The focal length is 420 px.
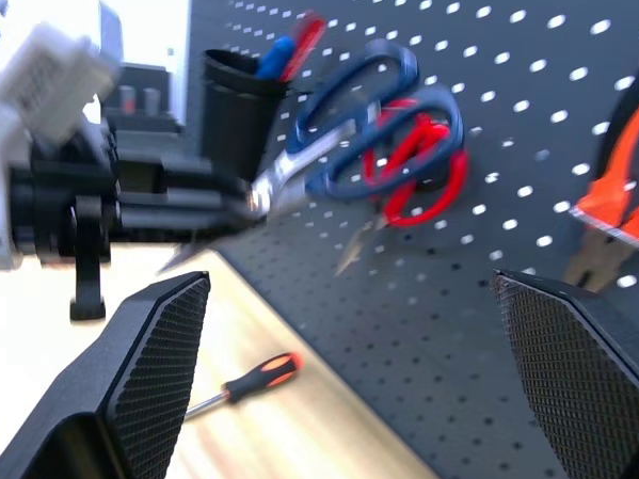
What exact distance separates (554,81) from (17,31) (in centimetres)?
24.5

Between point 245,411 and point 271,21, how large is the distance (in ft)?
1.203

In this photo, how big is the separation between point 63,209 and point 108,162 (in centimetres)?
2.6

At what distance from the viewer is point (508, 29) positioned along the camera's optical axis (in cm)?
24.6

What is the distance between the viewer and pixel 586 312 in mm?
75

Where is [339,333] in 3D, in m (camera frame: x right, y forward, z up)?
(0.019, 0.409, -0.091)

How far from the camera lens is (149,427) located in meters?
0.068

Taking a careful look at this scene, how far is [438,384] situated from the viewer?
1.077ft

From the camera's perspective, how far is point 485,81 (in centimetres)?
25.9

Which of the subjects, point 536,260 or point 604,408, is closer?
point 604,408

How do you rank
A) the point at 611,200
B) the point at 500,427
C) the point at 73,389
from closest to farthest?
the point at 73,389 → the point at 611,200 → the point at 500,427

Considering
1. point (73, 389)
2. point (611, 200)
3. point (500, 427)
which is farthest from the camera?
point (500, 427)

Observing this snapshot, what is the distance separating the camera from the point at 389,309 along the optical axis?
350 millimetres

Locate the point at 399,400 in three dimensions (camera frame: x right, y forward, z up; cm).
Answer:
(6.9, 36.3, -13.9)

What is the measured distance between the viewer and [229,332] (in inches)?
18.58

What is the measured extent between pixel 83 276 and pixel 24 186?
0.046m

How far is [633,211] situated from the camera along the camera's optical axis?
8.43 inches

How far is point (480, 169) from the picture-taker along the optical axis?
269 millimetres

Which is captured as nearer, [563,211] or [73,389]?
[73,389]

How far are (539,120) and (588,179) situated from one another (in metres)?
0.043

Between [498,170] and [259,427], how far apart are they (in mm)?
286

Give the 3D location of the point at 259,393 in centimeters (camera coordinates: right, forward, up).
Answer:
(-5.8, 40.1, -14.8)

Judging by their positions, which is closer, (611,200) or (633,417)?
(633,417)
